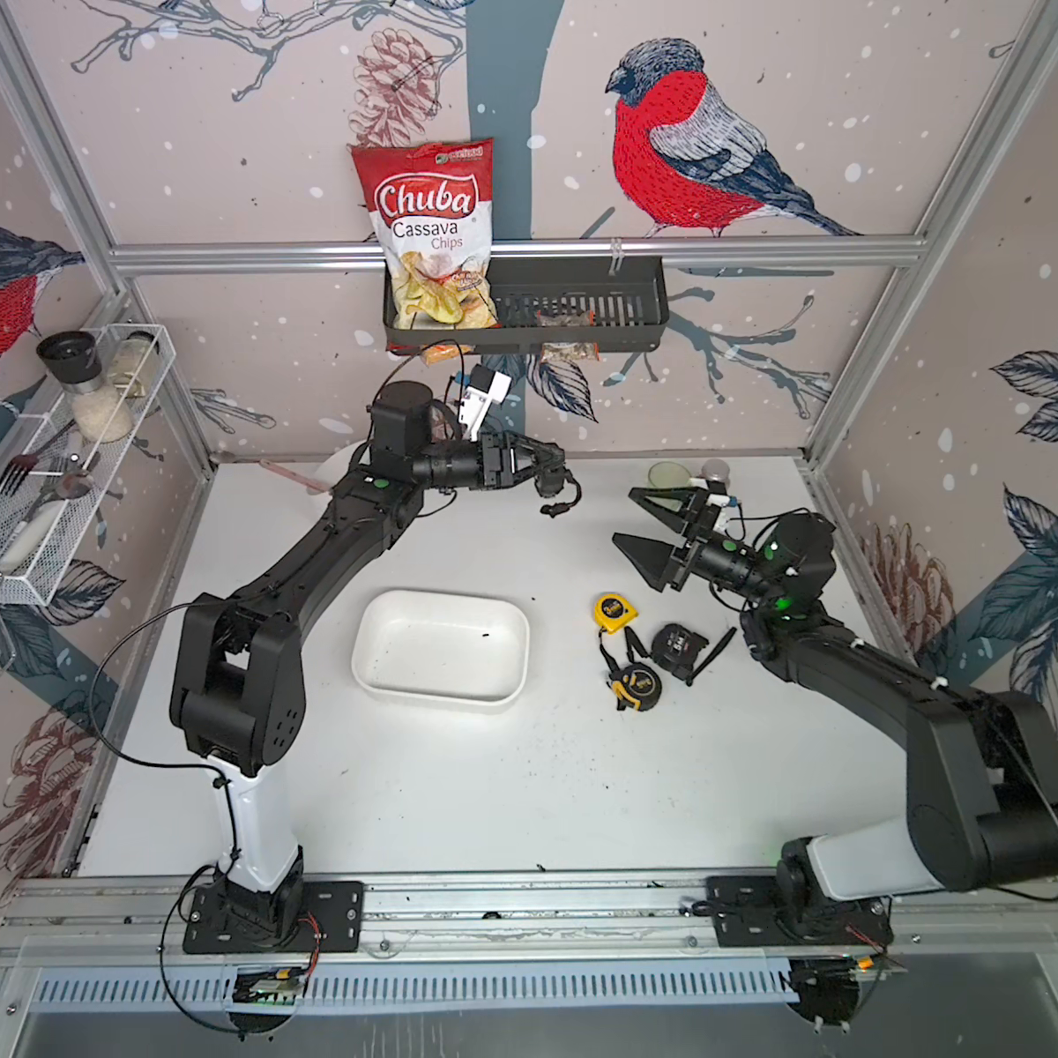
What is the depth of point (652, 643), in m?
0.953
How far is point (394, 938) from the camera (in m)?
0.738
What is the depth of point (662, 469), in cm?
111.0
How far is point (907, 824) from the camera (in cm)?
48.7
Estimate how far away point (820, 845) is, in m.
0.641
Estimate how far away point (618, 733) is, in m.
0.893
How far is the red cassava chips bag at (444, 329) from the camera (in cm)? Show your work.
Edge pixels: (393, 328), (496, 330)
Real size ≈ 14.6 cm
Size in pixels = √((496 − 393)² + (330 − 328)²) = 103 px
Focal length ≈ 640 px
Depth = focal length × real size ÷ size in pixels = 640 × 14.6 ÷ 103 = 90.7 cm
